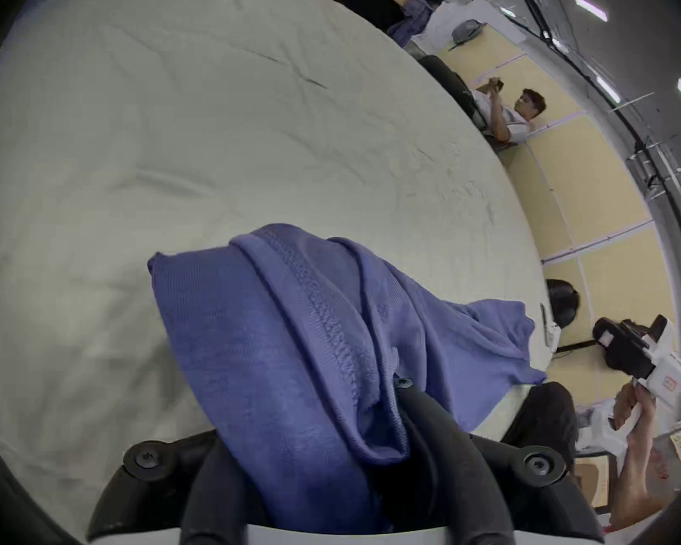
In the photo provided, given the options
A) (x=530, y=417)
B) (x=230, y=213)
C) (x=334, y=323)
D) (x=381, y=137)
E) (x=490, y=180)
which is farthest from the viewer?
(x=490, y=180)

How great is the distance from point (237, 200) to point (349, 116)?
6.71 inches

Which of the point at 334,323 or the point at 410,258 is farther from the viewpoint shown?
the point at 410,258

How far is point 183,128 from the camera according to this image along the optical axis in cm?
11.0

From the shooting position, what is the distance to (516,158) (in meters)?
1.368

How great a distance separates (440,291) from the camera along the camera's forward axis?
0.229 meters

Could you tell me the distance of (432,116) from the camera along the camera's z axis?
42.1 centimetres

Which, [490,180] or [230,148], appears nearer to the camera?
[230,148]

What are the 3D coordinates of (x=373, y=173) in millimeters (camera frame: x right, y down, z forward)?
(31, -95, 212)

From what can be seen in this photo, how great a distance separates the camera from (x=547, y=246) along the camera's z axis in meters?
1.177

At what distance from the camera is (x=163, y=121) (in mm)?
102

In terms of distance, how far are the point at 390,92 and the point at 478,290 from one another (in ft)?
1.135

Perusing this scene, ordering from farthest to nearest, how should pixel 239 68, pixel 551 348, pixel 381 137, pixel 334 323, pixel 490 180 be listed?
pixel 551 348 → pixel 490 180 → pixel 381 137 → pixel 239 68 → pixel 334 323

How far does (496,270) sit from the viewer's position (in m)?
0.377

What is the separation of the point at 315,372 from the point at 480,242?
384 mm

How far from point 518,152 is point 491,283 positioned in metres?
1.805

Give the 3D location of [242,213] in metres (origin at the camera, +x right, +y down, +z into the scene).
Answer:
(-0.057, -0.033, 0.126)

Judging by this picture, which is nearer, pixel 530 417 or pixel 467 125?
pixel 530 417

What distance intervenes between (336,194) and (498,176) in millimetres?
954

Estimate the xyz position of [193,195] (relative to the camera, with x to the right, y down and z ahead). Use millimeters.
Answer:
(-81, -42, 110)

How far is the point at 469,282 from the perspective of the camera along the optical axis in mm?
281

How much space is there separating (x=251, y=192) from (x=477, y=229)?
1.210 feet

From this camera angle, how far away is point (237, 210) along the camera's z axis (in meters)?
0.125
